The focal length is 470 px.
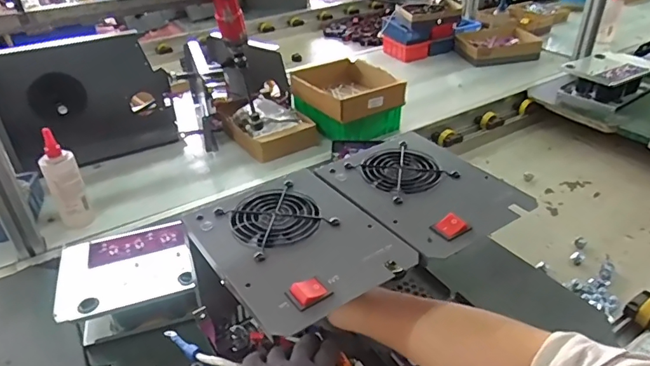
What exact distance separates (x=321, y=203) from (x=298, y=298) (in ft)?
0.42

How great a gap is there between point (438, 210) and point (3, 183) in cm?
62.4

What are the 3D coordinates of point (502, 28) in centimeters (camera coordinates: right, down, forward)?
(53.4, -46.4, 144.4)

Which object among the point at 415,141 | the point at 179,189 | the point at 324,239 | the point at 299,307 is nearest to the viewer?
the point at 299,307

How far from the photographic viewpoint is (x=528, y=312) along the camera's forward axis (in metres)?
0.66

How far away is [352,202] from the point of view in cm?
47.4

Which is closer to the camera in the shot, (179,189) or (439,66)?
(179,189)

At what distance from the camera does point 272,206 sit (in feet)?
1.52

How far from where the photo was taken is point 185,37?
1.74 meters

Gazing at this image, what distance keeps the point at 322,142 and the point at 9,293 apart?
63.3 cm

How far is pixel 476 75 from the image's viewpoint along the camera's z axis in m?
1.36

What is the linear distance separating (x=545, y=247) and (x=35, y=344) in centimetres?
83.0

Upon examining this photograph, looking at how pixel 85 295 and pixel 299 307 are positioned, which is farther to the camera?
pixel 85 295

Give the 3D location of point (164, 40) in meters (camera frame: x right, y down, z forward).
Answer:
(-0.586, -0.521, 1.725)

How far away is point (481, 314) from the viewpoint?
416 millimetres

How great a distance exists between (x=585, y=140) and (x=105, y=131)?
1.10 m

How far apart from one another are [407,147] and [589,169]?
2.263 ft

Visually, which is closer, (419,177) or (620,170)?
(419,177)

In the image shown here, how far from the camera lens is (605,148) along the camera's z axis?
1090mm

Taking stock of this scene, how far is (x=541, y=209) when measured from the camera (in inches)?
37.75

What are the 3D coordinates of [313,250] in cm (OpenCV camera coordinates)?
(-1.0, 6.0, 41.9)

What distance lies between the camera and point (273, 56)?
107.1 cm

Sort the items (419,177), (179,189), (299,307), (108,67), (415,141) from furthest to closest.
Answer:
(108,67), (179,189), (415,141), (419,177), (299,307)
